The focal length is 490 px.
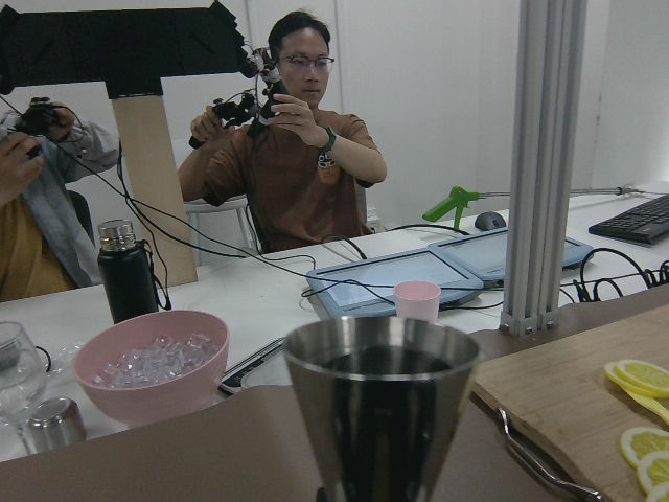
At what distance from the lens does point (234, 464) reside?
427 millimetres

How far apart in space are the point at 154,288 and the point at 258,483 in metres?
0.452

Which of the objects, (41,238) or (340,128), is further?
(340,128)

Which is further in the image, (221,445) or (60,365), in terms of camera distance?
(60,365)

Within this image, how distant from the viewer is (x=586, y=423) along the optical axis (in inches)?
16.79

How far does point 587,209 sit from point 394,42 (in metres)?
1.493

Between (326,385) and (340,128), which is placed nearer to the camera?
(326,385)

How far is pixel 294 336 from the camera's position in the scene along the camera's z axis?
135 millimetres

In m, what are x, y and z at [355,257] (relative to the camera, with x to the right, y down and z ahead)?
(0.049, 0.010, 1.156)

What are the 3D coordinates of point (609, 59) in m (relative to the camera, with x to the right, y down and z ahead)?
(1.195, -0.847, 2.104)

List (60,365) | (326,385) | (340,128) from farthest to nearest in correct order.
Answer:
(340,128)
(60,365)
(326,385)

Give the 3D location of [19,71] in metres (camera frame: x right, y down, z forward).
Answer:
(-0.556, -0.321, 0.850)

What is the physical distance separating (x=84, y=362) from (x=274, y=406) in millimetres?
296

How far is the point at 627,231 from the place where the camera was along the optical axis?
44.77 inches

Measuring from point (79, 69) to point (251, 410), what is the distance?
2.405 ft

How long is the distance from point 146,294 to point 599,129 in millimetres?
2170

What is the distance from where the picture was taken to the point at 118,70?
0.899m

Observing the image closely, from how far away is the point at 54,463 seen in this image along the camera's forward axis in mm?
440

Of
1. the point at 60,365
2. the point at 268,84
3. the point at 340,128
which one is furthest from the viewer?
the point at 340,128

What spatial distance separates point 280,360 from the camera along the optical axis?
0.698 meters

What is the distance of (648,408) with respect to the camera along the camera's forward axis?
42.9cm

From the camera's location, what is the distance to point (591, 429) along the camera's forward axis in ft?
1.376

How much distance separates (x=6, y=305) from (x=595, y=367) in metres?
1.089
